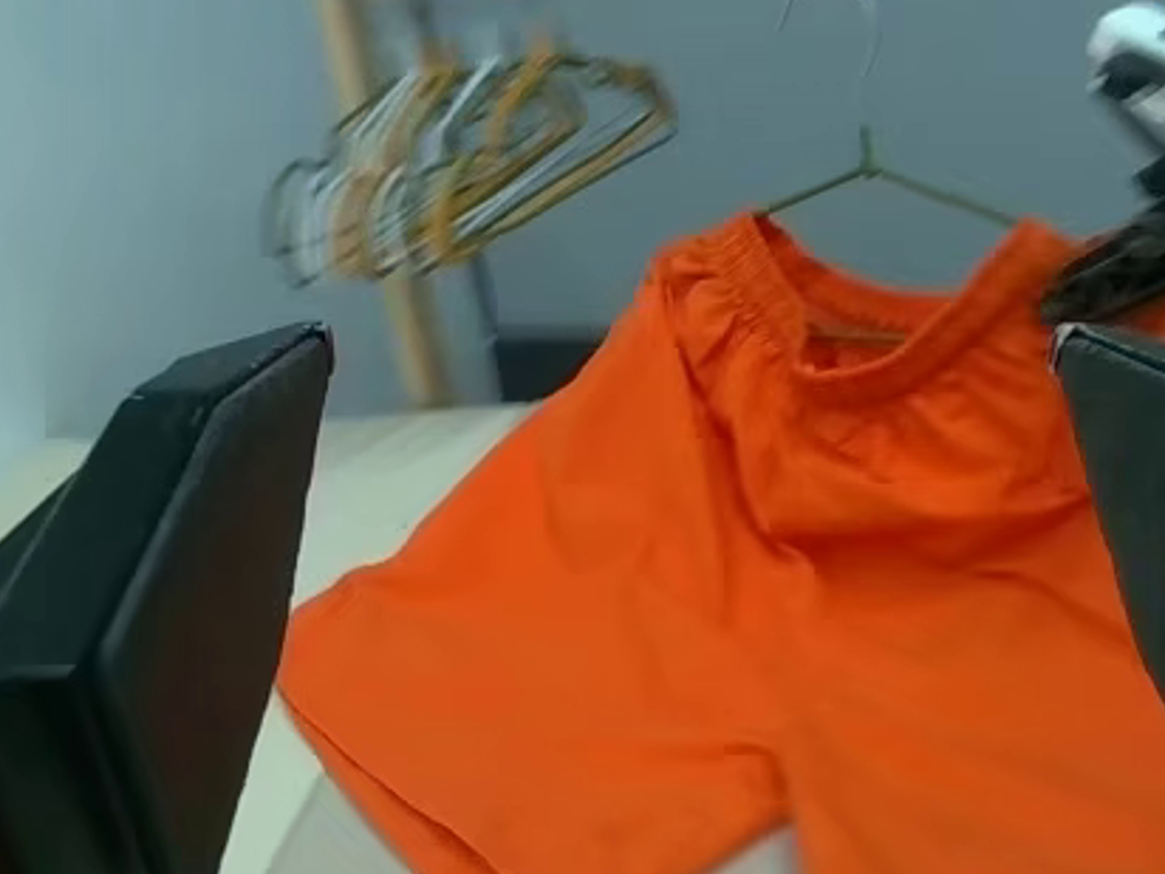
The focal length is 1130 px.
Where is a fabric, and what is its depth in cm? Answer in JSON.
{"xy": [779, 572], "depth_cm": 45.6}
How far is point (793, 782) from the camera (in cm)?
37.3
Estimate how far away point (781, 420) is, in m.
0.459
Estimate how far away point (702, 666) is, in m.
0.428
